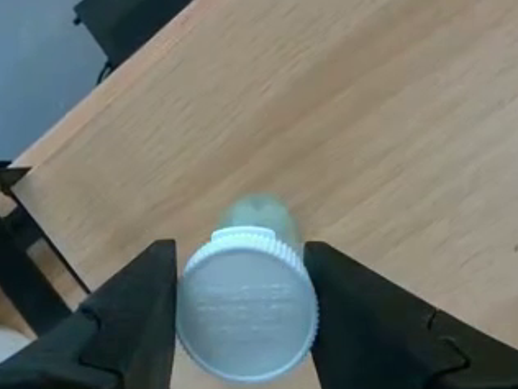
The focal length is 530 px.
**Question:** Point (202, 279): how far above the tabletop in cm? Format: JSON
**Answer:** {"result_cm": 6.2}

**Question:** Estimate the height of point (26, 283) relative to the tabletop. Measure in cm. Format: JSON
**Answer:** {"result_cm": 3.1}

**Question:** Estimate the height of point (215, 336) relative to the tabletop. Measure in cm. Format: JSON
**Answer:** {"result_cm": 6.2}

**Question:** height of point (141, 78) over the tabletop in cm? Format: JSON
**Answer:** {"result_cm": 0.0}

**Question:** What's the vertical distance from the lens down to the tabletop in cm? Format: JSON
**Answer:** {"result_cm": 15.3}

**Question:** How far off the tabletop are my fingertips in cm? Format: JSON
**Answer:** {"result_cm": 4.5}

